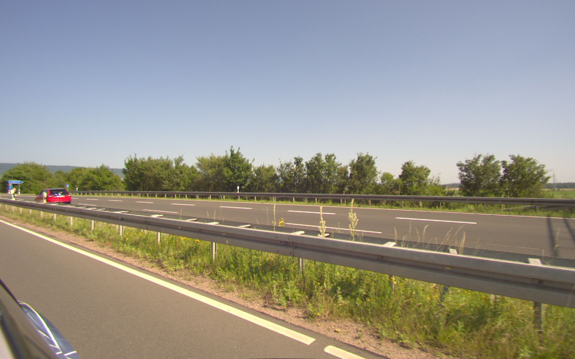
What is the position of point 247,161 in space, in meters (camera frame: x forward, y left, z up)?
(34.23, 4.09, 1.85)

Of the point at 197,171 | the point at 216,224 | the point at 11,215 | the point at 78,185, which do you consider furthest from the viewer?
the point at 78,185

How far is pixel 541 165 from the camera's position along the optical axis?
18.7m

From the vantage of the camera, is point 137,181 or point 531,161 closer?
point 531,161

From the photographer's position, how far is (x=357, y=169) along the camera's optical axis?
2409cm

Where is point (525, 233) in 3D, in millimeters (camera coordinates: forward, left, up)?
(9168, -7426, -1641)

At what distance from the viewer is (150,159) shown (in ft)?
139

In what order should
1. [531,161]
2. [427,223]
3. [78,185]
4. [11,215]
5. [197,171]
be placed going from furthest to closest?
[78,185]
[197,171]
[531,161]
[11,215]
[427,223]

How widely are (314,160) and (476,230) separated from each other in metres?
18.6

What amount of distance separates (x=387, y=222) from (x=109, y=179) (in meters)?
60.5

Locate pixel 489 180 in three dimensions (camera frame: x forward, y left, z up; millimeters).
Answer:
(20236, -13998, -138)

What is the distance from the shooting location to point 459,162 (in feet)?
71.8

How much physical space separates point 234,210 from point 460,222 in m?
12.1

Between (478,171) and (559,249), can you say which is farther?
(478,171)

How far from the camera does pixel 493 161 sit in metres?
20.3

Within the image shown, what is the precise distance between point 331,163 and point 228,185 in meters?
12.6

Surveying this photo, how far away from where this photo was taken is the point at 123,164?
47369 millimetres

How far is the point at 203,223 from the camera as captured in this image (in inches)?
518

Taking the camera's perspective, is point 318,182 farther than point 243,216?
Yes

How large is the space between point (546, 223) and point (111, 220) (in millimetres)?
14397

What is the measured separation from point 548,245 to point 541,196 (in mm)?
11432

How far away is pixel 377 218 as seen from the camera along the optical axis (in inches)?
529

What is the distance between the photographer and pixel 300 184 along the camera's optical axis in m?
28.5
